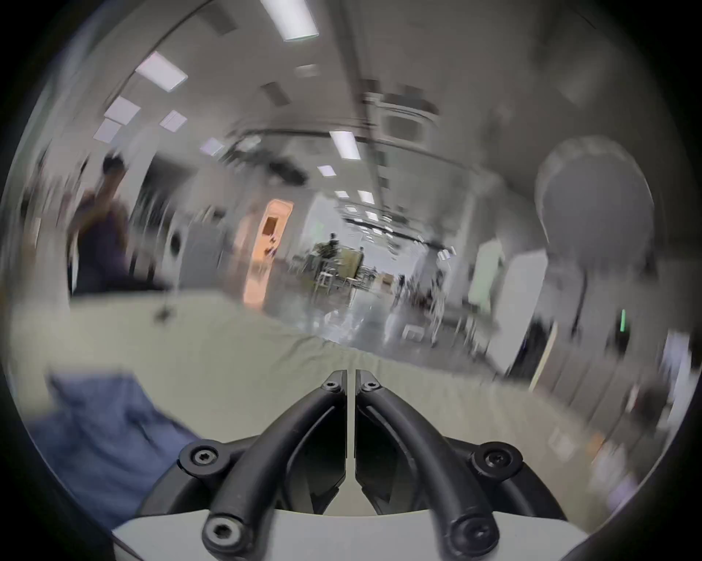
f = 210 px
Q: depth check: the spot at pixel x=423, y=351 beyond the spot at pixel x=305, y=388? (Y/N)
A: Y
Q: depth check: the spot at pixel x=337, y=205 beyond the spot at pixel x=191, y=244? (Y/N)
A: Y
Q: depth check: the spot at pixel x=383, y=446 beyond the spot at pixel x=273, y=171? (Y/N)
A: N
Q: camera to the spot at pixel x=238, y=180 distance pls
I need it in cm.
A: Around 623 cm
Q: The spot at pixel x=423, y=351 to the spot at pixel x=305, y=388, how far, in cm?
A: Around 245 cm
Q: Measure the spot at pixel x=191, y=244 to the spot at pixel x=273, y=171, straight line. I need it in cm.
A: Around 591 cm
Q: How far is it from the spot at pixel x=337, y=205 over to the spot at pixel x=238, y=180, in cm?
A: Around 381 cm
